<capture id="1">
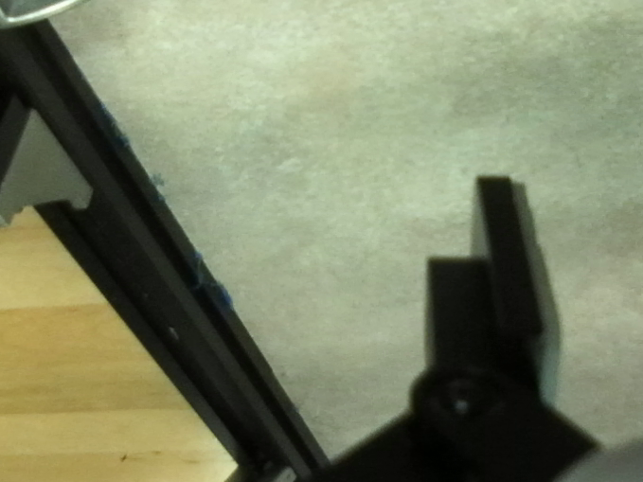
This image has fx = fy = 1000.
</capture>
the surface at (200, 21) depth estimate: 21.5 cm
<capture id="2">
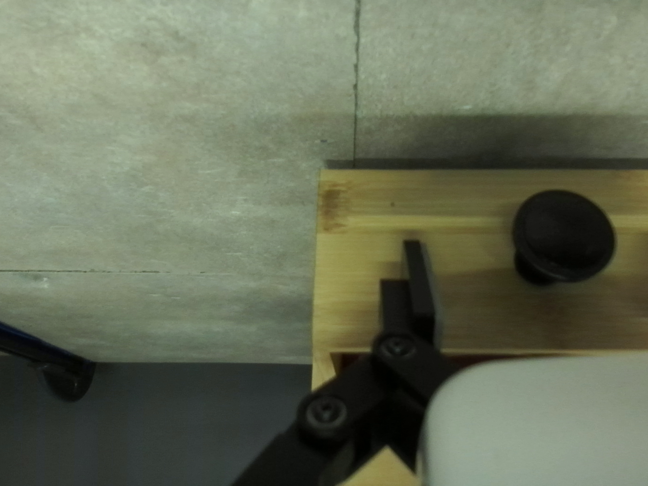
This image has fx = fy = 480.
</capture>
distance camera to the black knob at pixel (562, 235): 15.3 cm
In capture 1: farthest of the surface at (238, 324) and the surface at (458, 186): the surface at (238, 324)
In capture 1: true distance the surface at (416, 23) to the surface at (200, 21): 4.6 cm
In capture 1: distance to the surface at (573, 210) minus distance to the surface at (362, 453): 14.5 cm
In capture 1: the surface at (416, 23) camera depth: 20.9 cm
